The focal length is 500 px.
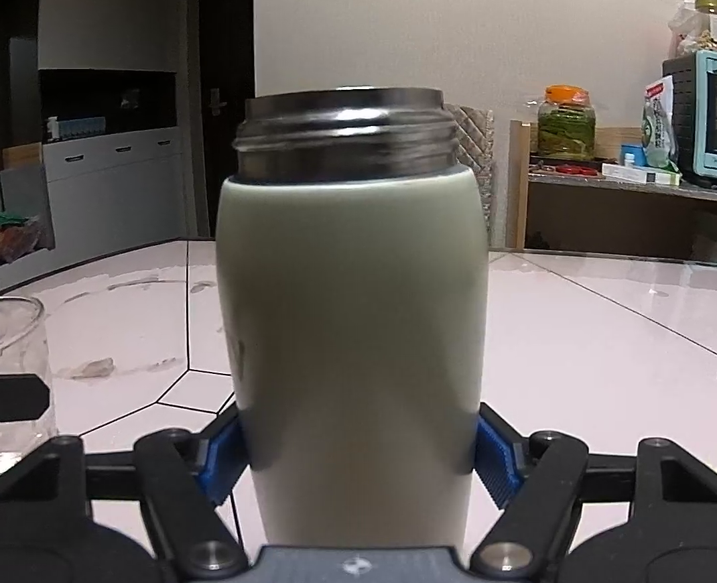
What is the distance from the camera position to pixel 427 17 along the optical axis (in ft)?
3.85

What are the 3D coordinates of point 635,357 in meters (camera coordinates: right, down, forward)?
(0.201, 0.048, 0.321)

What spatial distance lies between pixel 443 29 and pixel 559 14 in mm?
315

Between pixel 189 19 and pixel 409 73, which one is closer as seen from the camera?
pixel 409 73

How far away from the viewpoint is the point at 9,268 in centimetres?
172.4

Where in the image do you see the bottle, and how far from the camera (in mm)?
(351, 311), 85 mm

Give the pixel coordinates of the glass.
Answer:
(23, 351)

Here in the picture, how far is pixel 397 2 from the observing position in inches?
46.36

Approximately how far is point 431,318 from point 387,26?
1.33m

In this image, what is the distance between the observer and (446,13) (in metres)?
1.16

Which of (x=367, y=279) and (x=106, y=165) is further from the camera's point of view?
(x=106, y=165)

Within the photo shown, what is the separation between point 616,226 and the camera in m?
1.18

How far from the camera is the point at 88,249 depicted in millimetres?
2157

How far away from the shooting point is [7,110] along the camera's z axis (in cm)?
181.8

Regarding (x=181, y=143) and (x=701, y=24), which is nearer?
(x=701, y=24)

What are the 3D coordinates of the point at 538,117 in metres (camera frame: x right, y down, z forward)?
(0.427, -0.413, 1.085)

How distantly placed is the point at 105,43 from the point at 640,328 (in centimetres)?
266.5

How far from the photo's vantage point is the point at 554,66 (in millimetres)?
1136

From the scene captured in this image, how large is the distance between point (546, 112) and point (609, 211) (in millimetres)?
314
